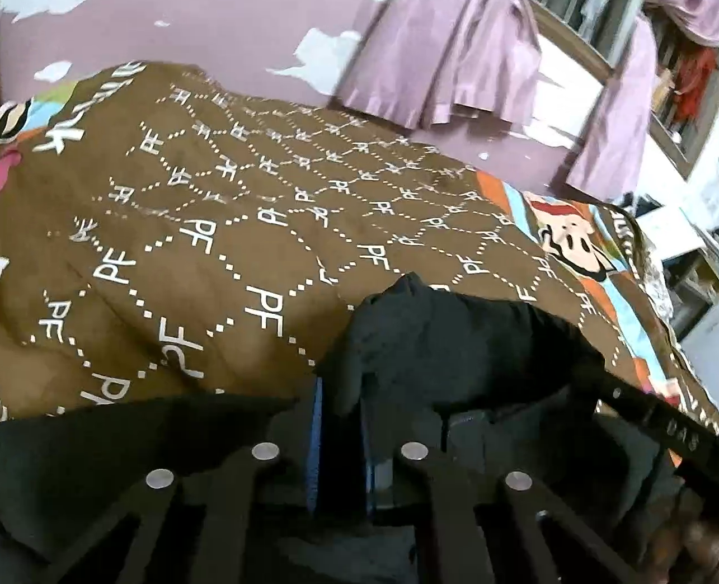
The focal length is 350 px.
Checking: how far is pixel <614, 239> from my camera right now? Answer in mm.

847 mm

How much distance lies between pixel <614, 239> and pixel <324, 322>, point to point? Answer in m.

1.045 m

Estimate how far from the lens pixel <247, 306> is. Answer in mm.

211 mm

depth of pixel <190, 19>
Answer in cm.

51.0 cm

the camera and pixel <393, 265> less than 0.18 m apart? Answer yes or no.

No

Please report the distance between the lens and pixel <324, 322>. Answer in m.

0.236 m

